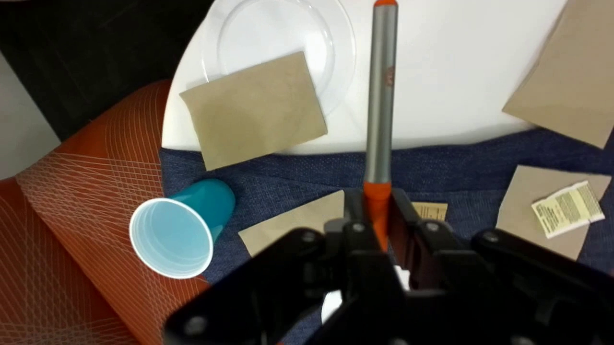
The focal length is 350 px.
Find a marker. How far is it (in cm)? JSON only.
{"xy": [378, 186], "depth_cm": 16.0}
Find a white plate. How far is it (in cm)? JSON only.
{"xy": [259, 30], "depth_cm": 40.1}
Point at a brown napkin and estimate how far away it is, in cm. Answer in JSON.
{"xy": [254, 108], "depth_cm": 42.4}
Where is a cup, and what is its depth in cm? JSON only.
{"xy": [178, 223], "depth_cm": 40.6}
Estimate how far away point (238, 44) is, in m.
0.410
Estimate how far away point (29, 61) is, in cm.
124.2
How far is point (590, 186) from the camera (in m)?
0.392
